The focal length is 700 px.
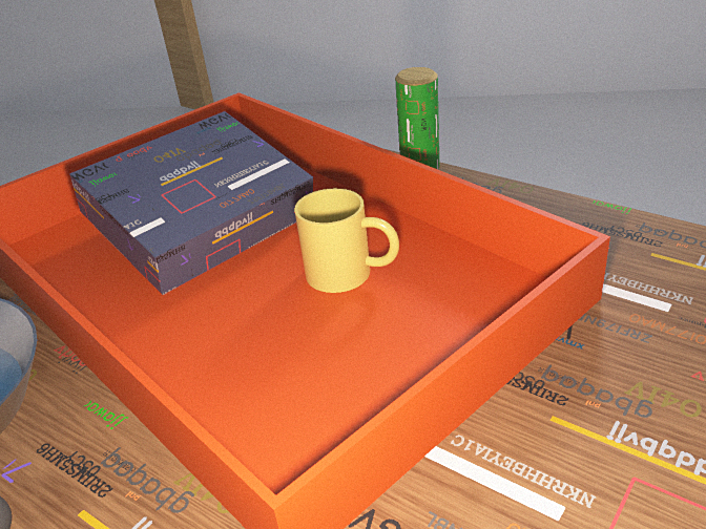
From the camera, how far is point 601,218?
809 mm

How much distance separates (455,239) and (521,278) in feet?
0.332

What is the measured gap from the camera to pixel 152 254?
28.55 inches

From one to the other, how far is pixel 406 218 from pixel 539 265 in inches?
7.26

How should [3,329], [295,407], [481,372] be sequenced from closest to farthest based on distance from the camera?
[481,372]
[295,407]
[3,329]

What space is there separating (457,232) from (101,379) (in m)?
0.405

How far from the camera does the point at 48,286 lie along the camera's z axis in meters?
0.669

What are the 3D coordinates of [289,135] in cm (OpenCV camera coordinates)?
(-8.7, -17.7, 96.7)

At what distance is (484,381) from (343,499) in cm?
16.0

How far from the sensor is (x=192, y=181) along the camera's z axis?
81.2 cm

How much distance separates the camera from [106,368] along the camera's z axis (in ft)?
2.042

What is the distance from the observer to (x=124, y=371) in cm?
57.4

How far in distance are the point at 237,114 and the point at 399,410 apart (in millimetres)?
653

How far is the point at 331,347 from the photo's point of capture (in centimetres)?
66.8

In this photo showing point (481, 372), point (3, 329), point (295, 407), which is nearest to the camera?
point (481, 372)

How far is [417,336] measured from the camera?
67.0 cm

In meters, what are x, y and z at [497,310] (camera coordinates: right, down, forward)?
(0.143, 0.045, 0.690)

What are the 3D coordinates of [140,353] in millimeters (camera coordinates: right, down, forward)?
(-206, 86, 689)

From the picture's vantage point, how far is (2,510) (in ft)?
1.707

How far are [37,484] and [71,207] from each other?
0.434 m

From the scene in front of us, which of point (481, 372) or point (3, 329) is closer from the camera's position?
point (481, 372)
